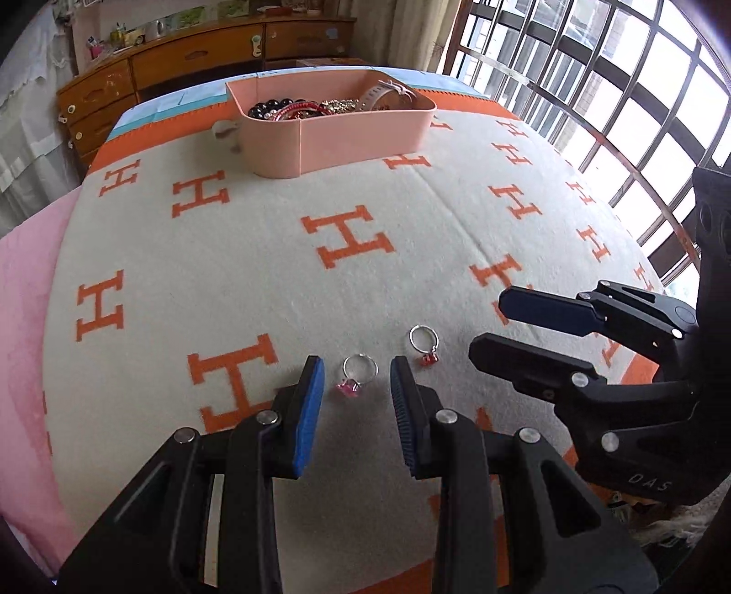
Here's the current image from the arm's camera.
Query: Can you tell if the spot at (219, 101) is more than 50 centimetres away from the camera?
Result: Nope
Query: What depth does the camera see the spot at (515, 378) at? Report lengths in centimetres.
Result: 9.5 centimetres.
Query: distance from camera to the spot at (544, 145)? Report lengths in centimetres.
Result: Somewhere near 34.4 centimetres.
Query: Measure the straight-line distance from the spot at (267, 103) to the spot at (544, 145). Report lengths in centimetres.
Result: My estimate is 41.8 centimetres.
